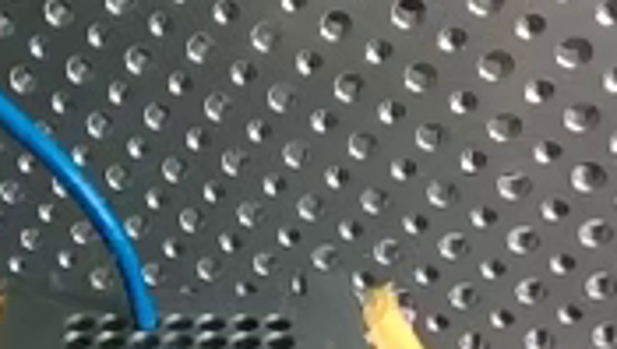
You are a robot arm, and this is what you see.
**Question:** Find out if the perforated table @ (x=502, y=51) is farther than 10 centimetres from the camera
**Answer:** yes

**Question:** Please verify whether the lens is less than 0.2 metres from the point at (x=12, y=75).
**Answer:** no

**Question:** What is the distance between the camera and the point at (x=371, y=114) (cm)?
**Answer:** 31.8 centimetres

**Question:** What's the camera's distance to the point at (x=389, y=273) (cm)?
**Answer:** 34.9 centimetres

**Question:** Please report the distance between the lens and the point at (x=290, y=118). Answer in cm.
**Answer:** 32.2 centimetres

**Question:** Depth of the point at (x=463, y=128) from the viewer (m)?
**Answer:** 0.317 metres

